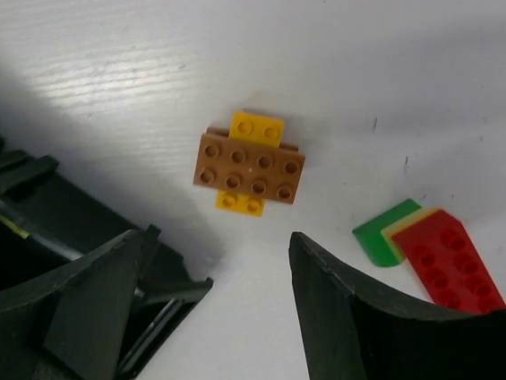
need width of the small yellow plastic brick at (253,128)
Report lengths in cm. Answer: Approximately 1.6 centimetres.
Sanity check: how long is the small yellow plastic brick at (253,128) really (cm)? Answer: Approximately 3.1 centimetres.
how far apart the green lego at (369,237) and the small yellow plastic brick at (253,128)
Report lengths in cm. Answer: Approximately 11.4 centimetres.
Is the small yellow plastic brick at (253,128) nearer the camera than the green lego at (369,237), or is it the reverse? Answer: The small yellow plastic brick.
